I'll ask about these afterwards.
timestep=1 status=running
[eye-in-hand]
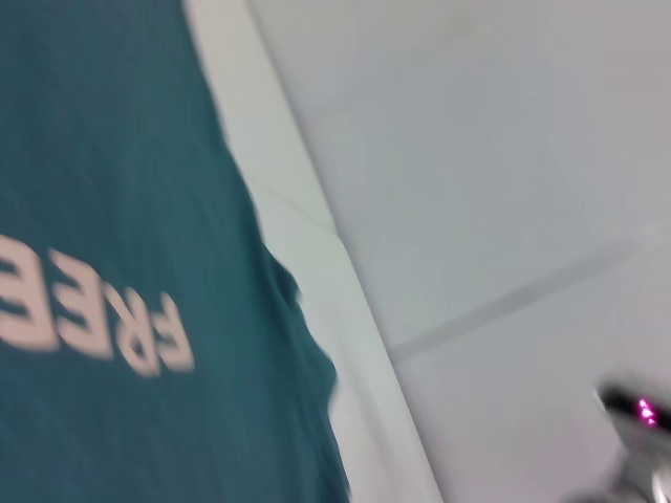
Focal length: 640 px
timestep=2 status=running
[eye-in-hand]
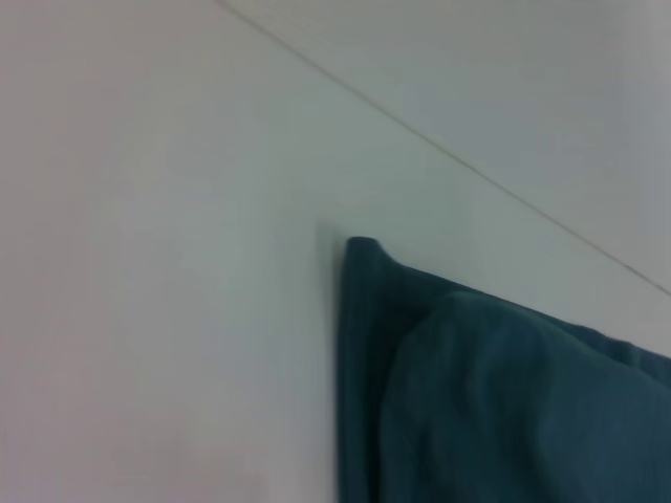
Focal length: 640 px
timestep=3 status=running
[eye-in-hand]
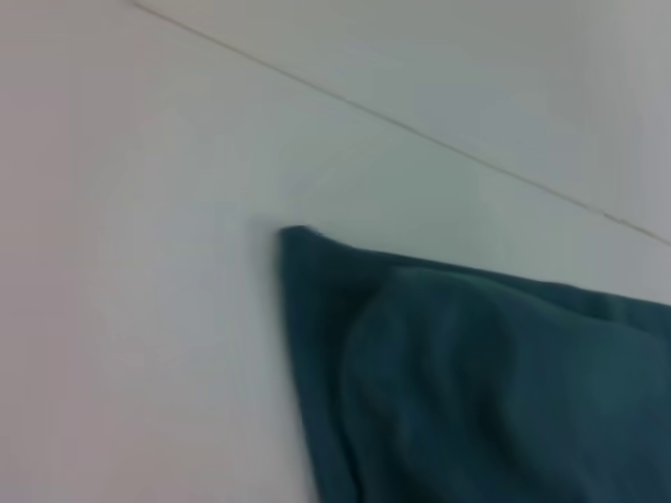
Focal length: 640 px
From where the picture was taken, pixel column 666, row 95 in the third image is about 0.534 m away.
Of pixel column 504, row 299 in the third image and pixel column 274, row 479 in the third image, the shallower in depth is pixel column 274, row 479 in the third image.
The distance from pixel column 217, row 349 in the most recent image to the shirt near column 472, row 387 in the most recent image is 0.105 m.
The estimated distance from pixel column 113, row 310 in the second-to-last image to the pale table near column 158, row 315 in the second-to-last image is 0.014 m.
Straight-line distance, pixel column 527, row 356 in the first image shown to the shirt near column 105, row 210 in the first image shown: 0.610 m.
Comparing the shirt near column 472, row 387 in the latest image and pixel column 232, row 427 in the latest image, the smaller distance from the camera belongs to pixel column 232, row 427 in the latest image.
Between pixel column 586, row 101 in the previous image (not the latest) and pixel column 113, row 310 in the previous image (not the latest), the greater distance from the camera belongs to pixel column 586, row 101 in the previous image (not the latest).
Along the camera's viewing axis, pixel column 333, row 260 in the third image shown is 0.254 m out.
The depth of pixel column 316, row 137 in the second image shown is 0.289 m.
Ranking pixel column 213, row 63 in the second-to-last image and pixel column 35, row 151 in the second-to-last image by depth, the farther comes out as pixel column 213, row 63 in the second-to-last image.
